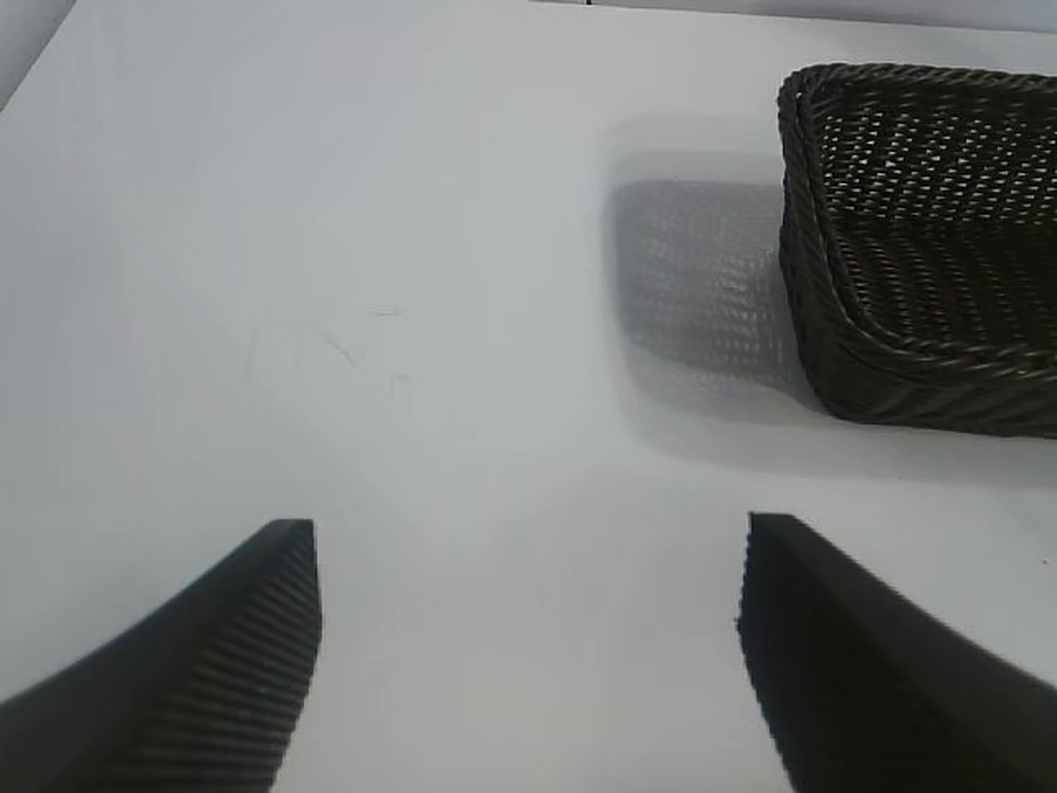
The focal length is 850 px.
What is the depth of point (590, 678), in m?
0.348
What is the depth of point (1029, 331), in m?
0.462
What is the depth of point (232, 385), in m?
0.421
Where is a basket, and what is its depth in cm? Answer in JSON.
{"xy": [919, 223], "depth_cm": 51.7}
